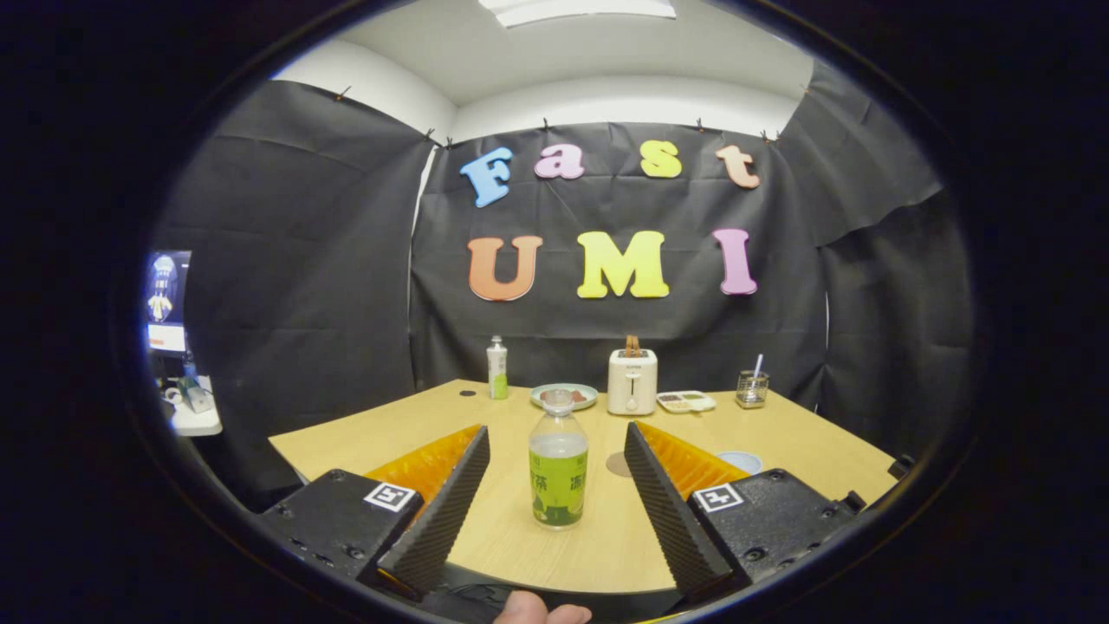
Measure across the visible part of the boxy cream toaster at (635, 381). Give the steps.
True size: about 12.1 cm
Endpoints: (608, 381), (657, 381)
Size in pixels = 657 - 608 = 49 px
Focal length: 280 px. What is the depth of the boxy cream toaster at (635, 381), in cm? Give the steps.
Depth = focal length * true size / size in pixels = 280 * 12.1 / 49 = 69.1 cm
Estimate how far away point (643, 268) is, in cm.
98.2
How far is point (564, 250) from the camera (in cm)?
102.8
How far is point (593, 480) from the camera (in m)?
0.33
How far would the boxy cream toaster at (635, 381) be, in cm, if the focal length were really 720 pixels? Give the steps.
Depth = focal length * true size / size in pixels = 720 * 12.1 / 49 = 177.8 cm
